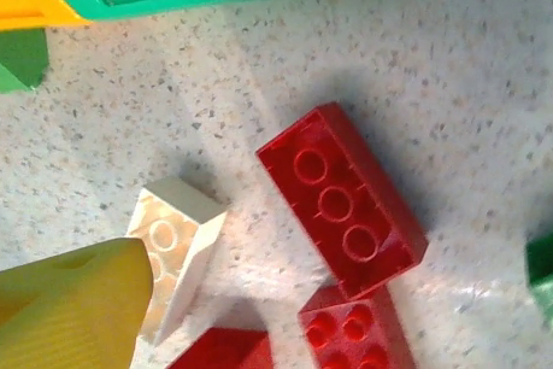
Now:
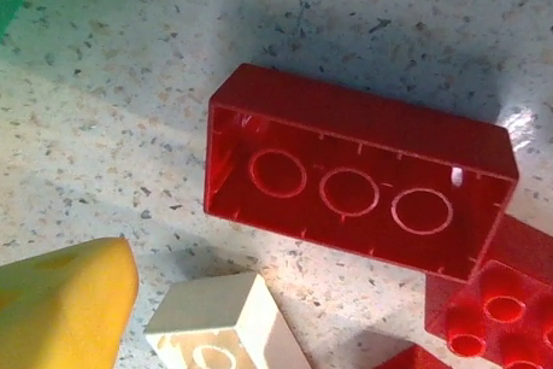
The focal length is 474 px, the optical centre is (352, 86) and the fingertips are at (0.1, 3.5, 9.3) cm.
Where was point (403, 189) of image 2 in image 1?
[361, 224]
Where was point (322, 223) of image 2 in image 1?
[306, 207]
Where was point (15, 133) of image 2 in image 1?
[176, 25]
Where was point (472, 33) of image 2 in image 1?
[451, 181]
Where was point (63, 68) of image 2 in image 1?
[240, 21]
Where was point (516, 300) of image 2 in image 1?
[364, 331]
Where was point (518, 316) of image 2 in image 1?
[357, 341]
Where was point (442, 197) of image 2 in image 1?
[376, 244]
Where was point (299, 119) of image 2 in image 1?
[345, 151]
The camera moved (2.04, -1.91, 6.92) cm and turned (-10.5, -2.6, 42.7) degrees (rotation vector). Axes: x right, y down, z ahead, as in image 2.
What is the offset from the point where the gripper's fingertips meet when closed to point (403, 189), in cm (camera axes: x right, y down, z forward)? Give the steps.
Match in image 1: (361, 224)
Lens distortion: small
Corrected for the turn = (361, 224) rotated by (10.5, 2.6, -42.7) degrees = (439, 93)
Shift in y = 93 − 189 = -96 px
Pixels from centre = 93 − 86 = 7 px
Depth = (focal length × move down − pixels from centre × move ahead) / shift = (474 × (-1.91) − 7 × 6.92) / (-96) = (-905.34 − 48.44) / (-96) = -953.78 / (-96) = 9.9 cm
Right of the camera = (x − centre x) × depth / focal length = (403 − 352) × 9.9 / 474 = 1.1 cm
Down from the camera = (y − centre y) × depth / focal length = (189 − 86) × 9.9 / 474 = 2.2 cm
Offset = (right, down, depth) − fingertips = (1.1, 2.2, 9.9) − (0.1, 3.5, 9.3) = (1.0, -1.3, 0.6) cm
Would the fingertips close on that exact spot? maybe
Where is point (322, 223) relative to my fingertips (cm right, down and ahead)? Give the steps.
Match in image 1: (306, 207)
Lens distortion: small
Corrected for the turn = (306, 207) rotated by (10.5, 2.6, -42.7) degrees = (388, 117)
Shift in y = 117 − 223 = -106 px
Pixels from centre = 117 − 86 = 31 px
Depth = (focal length × move down − pixels from centre × move ahead) / shift = (474 × (-1.91) − 31 × 6.92) / (-106) = (-905.34 − 214.52) / (-106) = -1119.86 / (-106) = 10.6 cm
Right of the camera = (x − centre x) × depth / focal length = (322 − 352) × 10.6 / 474 = -0.7 cm
Down from the camera = (y − centre y) × depth / focal length = (223 − 86) × 10.6 / 474 = 3.1 cm
Offset = (right, down, depth) − fingertips = (-0.7, 3.1, 10.6) − (0.1, 3.5, 9.3) = (-0.8, -0.4, 1.3) cm
Would the fingertips close on that exact spot? maybe
